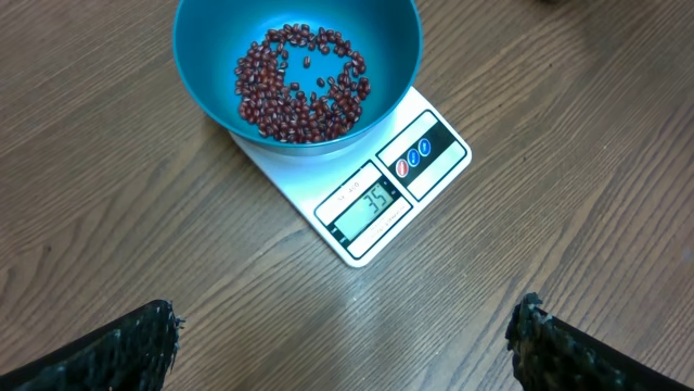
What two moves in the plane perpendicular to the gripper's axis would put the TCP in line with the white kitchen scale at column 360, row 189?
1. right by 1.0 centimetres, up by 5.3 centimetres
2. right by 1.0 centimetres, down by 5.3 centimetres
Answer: 2.
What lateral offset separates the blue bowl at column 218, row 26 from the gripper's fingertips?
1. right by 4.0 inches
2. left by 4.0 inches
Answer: 2.
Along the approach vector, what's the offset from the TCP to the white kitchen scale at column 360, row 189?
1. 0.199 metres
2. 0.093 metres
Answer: 1.
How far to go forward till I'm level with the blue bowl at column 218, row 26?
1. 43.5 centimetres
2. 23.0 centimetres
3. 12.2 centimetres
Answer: 2.
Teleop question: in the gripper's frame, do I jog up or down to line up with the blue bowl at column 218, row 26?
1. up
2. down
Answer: 1.
